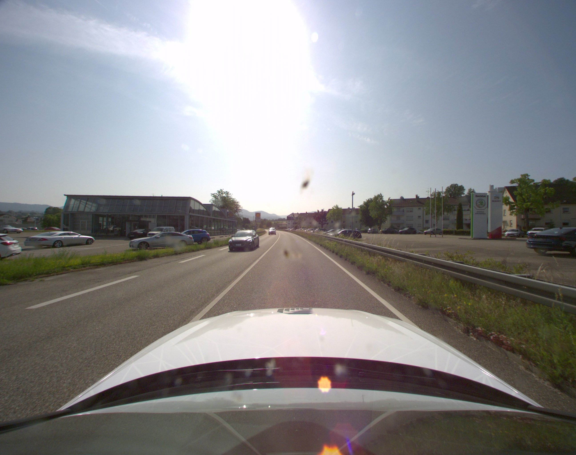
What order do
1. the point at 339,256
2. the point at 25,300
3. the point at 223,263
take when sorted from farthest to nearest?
the point at 339,256 > the point at 223,263 > the point at 25,300

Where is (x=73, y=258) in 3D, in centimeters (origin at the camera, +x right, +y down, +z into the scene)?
(-911, 130, 898)

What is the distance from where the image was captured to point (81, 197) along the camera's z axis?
3634cm

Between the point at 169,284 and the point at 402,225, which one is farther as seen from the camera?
the point at 402,225

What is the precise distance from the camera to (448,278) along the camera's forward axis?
470 cm

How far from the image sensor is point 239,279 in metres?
6.68

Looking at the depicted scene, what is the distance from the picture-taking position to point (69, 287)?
6.29 metres

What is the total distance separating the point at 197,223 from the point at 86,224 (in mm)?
17323

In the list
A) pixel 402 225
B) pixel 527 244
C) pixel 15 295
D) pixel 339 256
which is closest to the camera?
pixel 15 295

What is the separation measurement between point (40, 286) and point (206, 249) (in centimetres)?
1087

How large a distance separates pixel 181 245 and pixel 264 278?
1374 cm

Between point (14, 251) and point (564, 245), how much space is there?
2768 centimetres

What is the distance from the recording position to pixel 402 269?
229 inches

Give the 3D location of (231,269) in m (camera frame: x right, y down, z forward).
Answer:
(-2.40, 1.67, 8.50)

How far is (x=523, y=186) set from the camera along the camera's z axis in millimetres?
38958

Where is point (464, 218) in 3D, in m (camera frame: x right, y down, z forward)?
(46.55, -1.92, 58.19)

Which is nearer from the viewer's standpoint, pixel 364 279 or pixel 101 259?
pixel 364 279

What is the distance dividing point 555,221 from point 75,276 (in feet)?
246

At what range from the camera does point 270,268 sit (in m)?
8.56

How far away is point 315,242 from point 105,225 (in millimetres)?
35625

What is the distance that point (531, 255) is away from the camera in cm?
1168

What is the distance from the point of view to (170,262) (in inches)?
438
